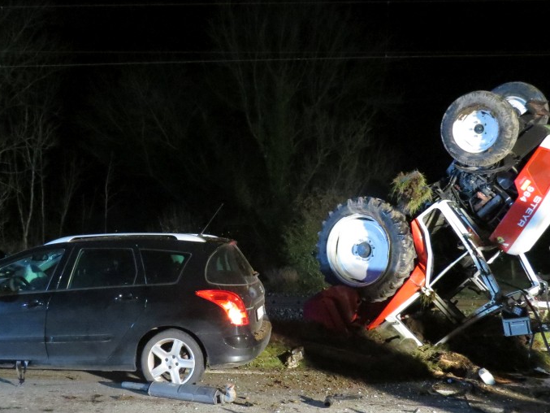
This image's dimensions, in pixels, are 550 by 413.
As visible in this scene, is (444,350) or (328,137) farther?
(328,137)

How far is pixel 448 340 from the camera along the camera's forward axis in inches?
365

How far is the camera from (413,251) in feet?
29.5

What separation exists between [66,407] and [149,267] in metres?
1.70

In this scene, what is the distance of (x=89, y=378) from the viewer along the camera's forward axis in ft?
26.4

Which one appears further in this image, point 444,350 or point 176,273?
point 444,350

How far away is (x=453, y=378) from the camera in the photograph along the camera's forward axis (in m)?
8.19

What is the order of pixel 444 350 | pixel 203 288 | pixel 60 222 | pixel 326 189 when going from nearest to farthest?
pixel 203 288 → pixel 444 350 → pixel 326 189 → pixel 60 222

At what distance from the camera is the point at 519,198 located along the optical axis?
8.56 m

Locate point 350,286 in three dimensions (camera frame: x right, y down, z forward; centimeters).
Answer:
(104, 110, 966)

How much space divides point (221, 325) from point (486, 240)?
12.2ft

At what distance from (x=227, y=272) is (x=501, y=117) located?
371cm

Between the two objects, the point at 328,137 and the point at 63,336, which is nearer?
the point at 63,336

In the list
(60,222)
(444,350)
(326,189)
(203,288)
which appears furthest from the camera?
(60,222)

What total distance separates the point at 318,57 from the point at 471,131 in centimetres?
1717

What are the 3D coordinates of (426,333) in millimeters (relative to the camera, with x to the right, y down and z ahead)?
(2054, 1724, 9538)

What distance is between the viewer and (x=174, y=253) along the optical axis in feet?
25.0

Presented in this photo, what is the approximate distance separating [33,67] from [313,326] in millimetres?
19434

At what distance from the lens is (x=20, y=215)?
29772 millimetres

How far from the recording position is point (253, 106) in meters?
25.8

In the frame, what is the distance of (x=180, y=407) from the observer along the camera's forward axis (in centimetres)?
683

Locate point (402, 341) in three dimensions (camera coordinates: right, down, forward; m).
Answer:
(1.62, 1.73, 8.96)

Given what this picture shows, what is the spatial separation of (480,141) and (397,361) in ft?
9.34
